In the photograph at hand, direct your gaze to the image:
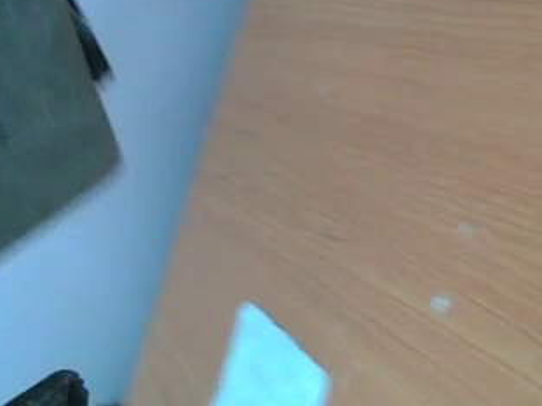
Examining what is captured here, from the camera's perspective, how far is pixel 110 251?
2.598 feet

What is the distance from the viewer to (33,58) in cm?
19.8

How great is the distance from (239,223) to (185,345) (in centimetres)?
13.1

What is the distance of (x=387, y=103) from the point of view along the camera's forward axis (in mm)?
424

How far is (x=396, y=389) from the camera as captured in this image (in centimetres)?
35.8

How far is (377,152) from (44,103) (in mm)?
251

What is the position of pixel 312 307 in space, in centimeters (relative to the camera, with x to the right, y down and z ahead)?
(2.8, 6.8, 45.0)

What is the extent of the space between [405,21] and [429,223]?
0.466 ft

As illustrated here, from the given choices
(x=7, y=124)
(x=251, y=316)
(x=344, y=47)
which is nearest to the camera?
(x=7, y=124)

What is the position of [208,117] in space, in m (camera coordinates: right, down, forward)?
(-0.072, -0.100, 0.795)

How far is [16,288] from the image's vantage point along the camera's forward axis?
76.6cm

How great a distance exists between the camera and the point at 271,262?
51.9 centimetres

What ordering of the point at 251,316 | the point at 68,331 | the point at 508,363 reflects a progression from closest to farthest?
the point at 508,363 < the point at 251,316 < the point at 68,331

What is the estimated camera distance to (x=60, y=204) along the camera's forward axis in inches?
9.41

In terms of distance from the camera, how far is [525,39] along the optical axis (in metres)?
0.327

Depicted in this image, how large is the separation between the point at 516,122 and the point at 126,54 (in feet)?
1.706

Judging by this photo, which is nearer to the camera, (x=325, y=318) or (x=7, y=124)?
(x=7, y=124)

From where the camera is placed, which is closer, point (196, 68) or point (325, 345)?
point (325, 345)

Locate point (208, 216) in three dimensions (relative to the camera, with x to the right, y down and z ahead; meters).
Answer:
(-0.059, 0.012, 0.658)

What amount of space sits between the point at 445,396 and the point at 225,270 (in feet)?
0.962

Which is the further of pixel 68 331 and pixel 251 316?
pixel 68 331

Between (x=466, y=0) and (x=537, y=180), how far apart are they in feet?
0.420

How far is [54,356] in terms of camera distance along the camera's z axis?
0.800 metres
